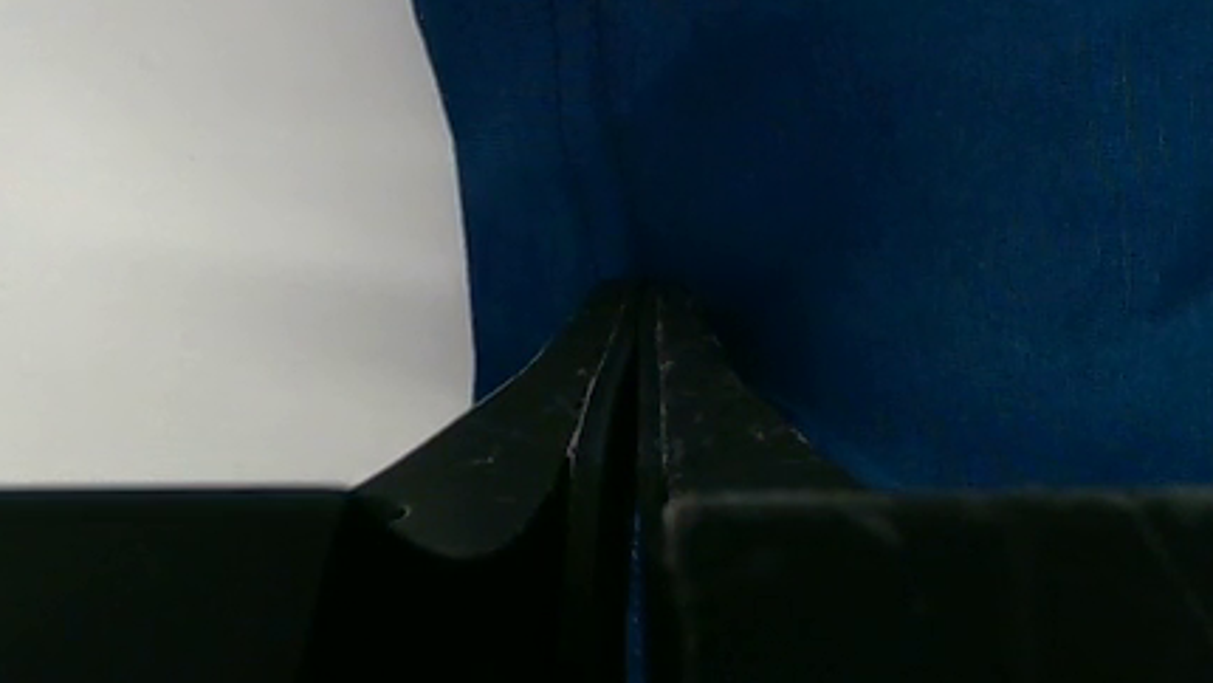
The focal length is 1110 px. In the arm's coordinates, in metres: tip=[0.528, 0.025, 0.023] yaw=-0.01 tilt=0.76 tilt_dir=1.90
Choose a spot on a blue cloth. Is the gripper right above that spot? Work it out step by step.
Blue cloth: pixel (1121, 207)
Where the gripper would land: (644, 297)
Offset right in the picture ≈ 0.061 m
Offset up in the picture ≈ 0.017 m
Picture right, in the arm's axes = (cos(yaw), sin(yaw)) = (cos(-0.01), sin(-0.01)) = (1.000, -0.010)
Picture up, in the arm's axes = (-sin(yaw), cos(yaw)) = (0.010, 1.000)
Move = offset right * picture right + offset up * picture up = 0.061 * (1.000, -0.010) + 0.017 * (0.010, 1.000) = (0.061, 0.016) m
Target = tip + move = (0.528, 0.025) + (0.061, 0.016) = (0.589, 0.041) m
Length of the move = sqrt(0.061^2 + 0.016^2) = 0.063 m
Lined up (within 0.02 m)? 0.063 >= 0.02, so no
